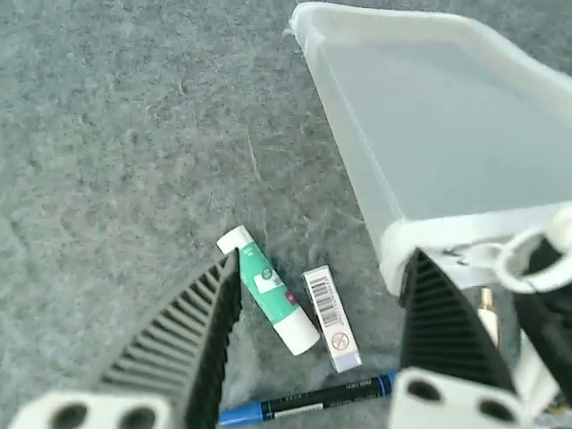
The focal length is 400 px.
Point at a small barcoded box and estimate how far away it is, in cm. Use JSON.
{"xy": [331, 308], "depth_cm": 24.1}
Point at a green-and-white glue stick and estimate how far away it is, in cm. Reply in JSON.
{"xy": [269, 290], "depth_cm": 23.7}
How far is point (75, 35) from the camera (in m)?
0.273
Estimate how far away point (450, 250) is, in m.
0.140
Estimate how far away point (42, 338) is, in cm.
23.8
